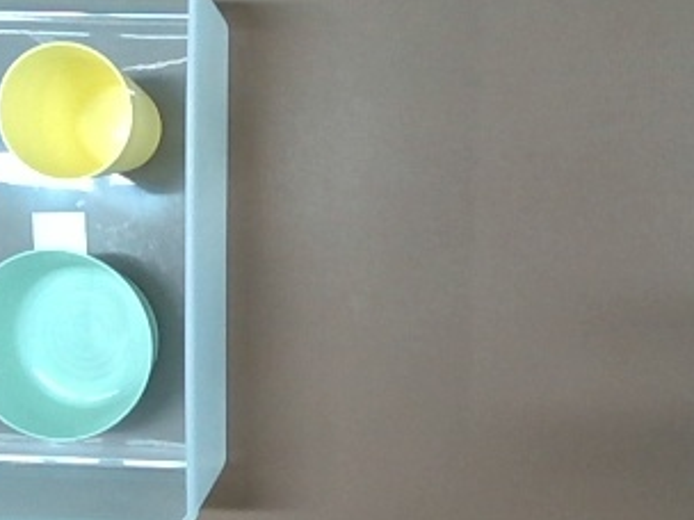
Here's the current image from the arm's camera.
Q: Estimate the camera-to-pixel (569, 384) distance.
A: About 56.5 cm
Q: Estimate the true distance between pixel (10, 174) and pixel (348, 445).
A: About 28.4 cm
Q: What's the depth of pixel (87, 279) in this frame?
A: About 60.3 cm
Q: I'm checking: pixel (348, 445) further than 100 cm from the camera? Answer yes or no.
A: No
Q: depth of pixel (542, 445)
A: About 56.9 cm
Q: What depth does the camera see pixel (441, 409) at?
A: About 57.7 cm
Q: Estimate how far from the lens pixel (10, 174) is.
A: About 61.0 cm
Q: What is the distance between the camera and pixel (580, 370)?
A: About 56.4 cm
